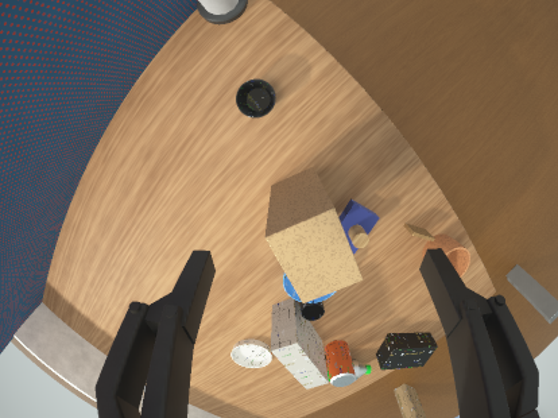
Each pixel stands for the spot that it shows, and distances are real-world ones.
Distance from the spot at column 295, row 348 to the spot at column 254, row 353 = 10.5 inches
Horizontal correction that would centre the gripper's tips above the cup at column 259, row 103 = 3.9 inches
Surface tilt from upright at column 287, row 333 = 0°
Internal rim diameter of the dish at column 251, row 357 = 4.3 inches
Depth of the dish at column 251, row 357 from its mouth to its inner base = 0.8 inches
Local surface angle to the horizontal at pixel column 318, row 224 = 1°
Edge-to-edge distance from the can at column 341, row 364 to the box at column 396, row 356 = 4.2 inches
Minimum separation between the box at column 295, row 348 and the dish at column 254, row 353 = 3.1 inches
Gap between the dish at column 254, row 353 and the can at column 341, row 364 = 5.8 inches
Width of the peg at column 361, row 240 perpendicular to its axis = 1.3 inches
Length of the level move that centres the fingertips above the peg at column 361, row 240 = 8.3 inches
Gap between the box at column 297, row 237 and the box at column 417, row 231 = 6.3 inches
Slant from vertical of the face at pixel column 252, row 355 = 88°
